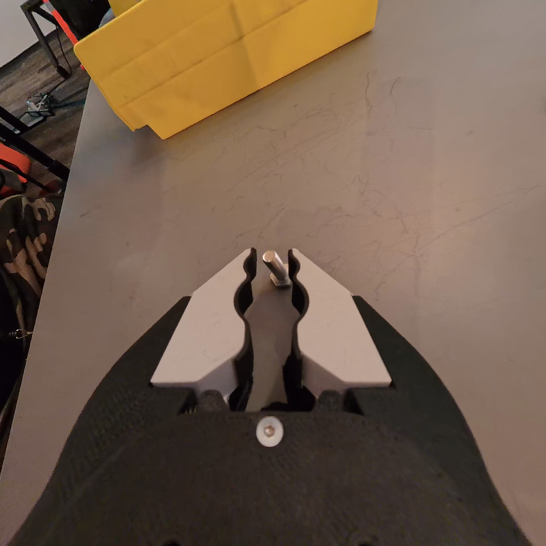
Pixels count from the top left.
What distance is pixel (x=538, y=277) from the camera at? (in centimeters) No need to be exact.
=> 13
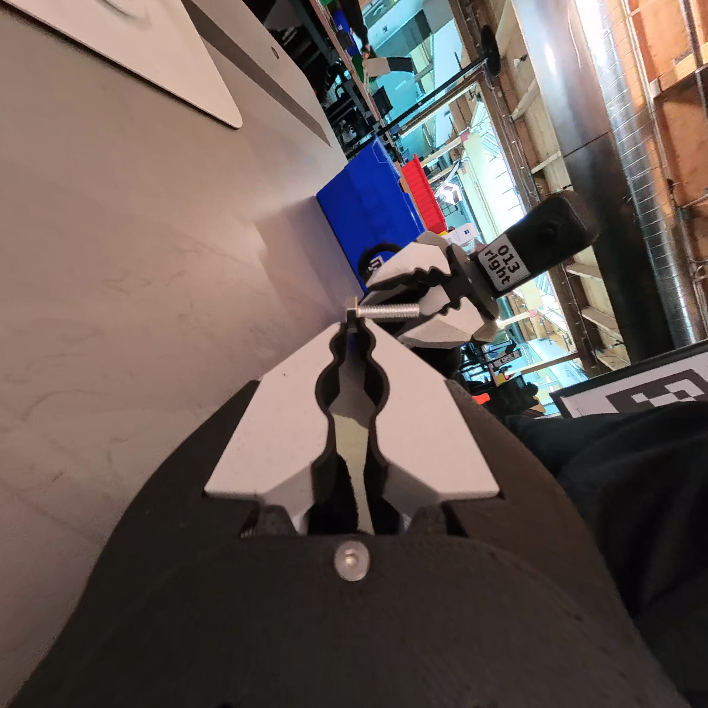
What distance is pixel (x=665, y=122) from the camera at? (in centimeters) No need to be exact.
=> 300
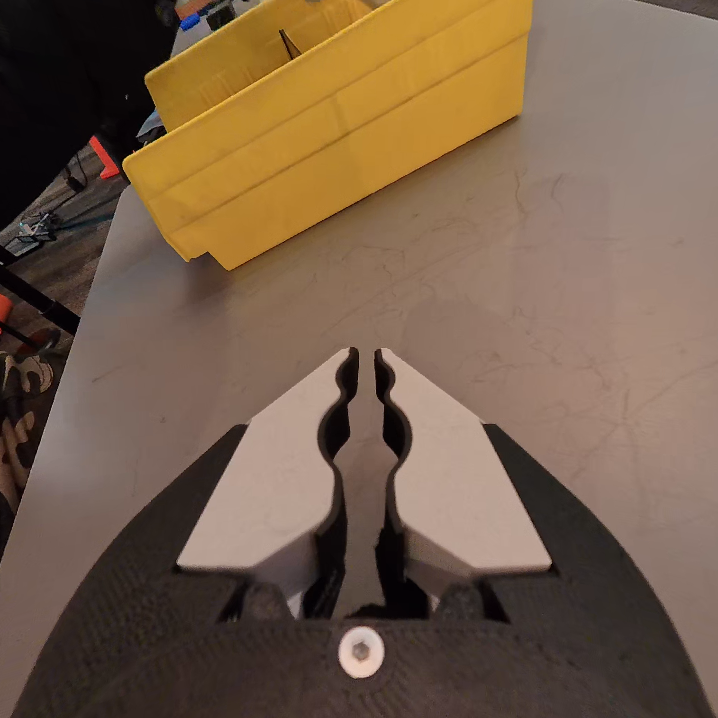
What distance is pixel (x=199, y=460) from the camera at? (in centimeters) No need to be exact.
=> 8
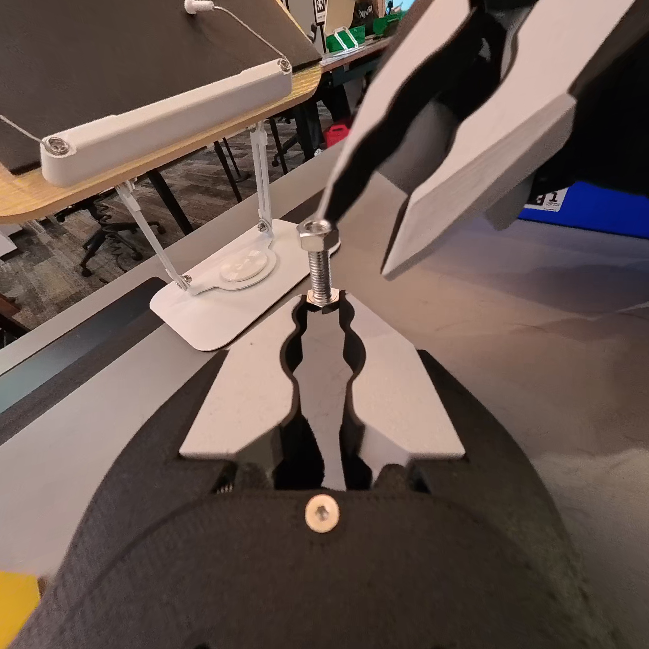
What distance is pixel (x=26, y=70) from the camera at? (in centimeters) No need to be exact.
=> 18
